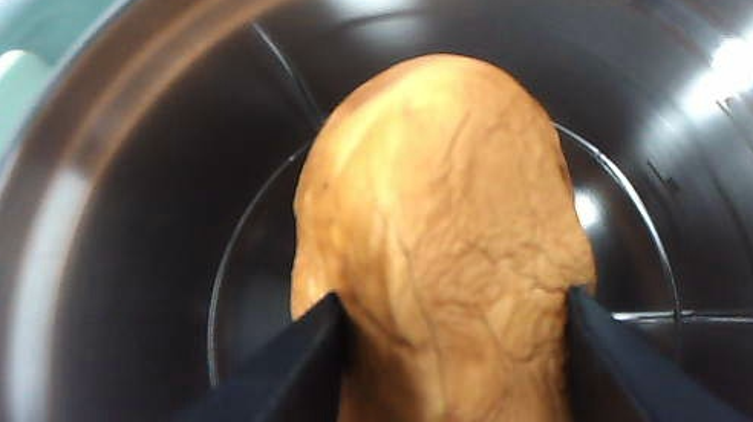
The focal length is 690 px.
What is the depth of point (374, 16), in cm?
14.5
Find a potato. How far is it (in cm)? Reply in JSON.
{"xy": [436, 220], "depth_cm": 10.5}
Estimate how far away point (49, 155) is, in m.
0.12
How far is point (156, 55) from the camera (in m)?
0.13
